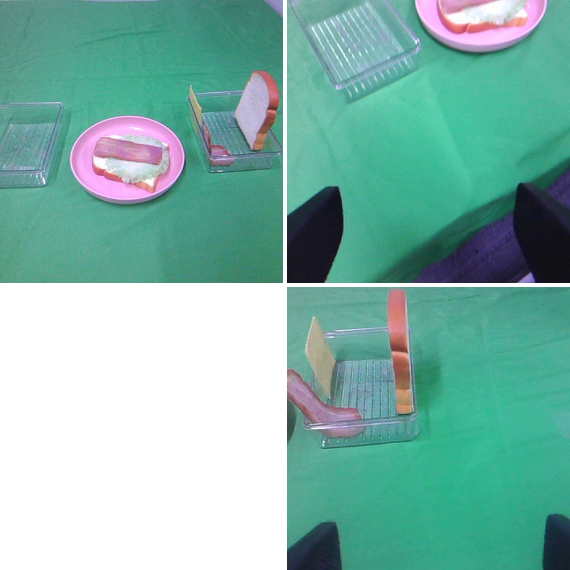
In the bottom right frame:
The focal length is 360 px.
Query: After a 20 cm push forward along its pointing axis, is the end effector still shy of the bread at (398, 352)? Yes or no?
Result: Yes
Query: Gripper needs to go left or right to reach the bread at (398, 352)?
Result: Should be left.
